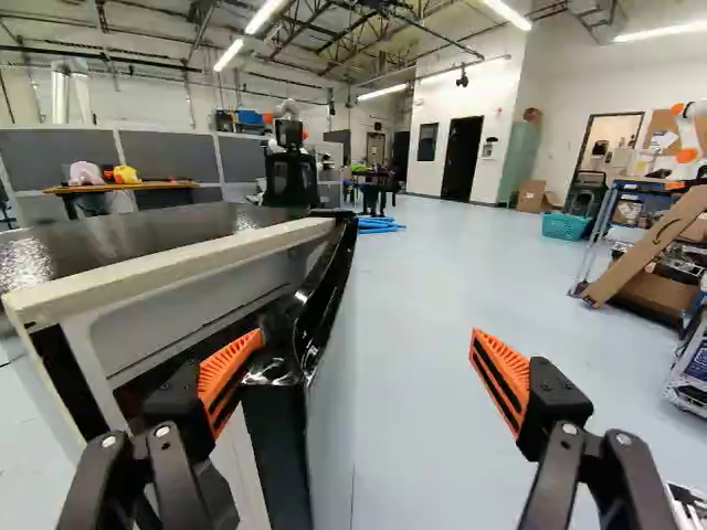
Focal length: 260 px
estimated depth of the surface at (530, 187): 5.75 m
measured depth of the basket at (567, 228): 3.63 m
the surface at (623, 364) camera range: 1.35 m
camera-nearest of the surface at (138, 141) and the surface at (423, 127): the surface at (138, 141)
extra depth of the surface at (169, 189) over the surface at (618, 256): 0.77 m
the surface at (656, 410) depth: 1.08 m
